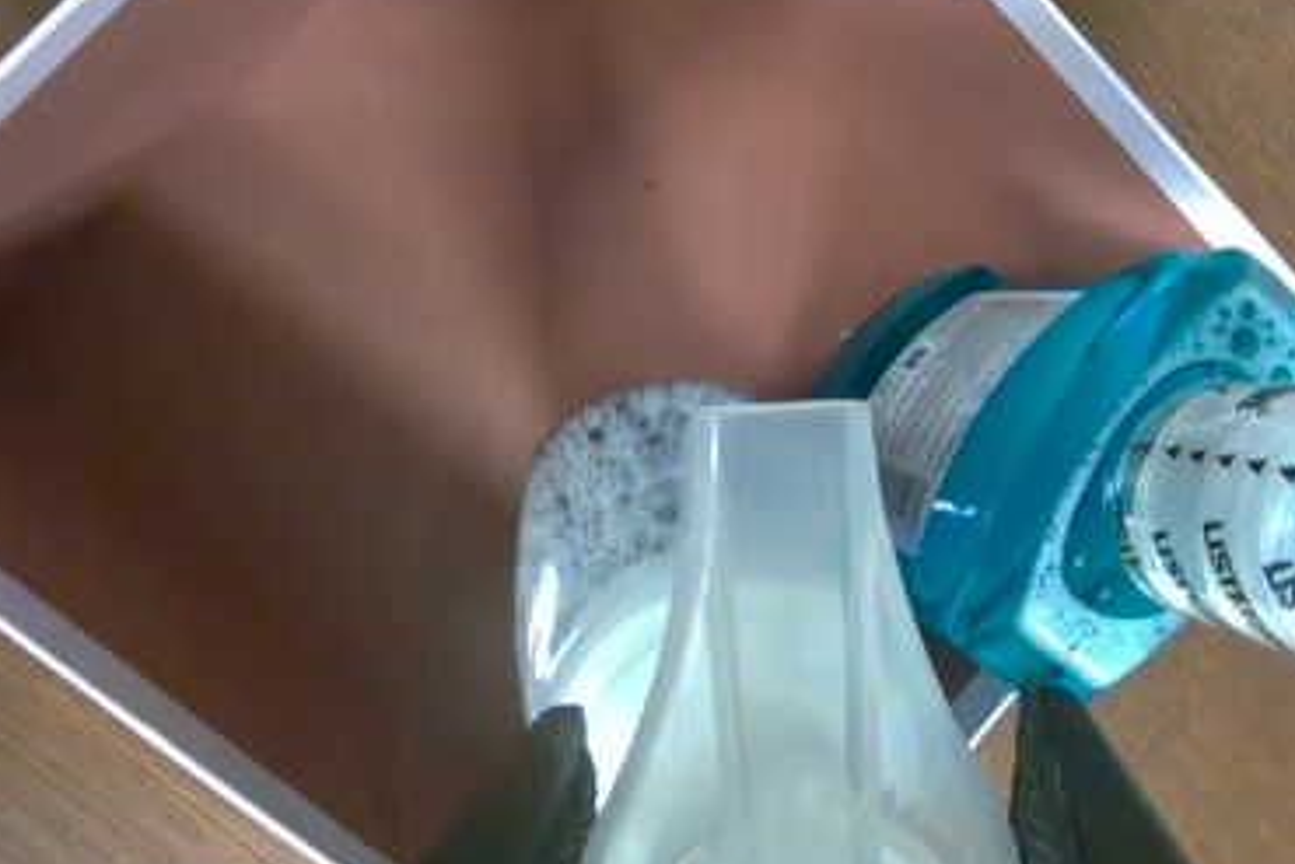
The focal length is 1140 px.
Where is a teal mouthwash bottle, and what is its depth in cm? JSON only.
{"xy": [1132, 480], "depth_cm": 15.1}
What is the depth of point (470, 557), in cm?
27.3
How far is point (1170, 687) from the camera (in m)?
0.321
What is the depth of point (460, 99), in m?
0.268
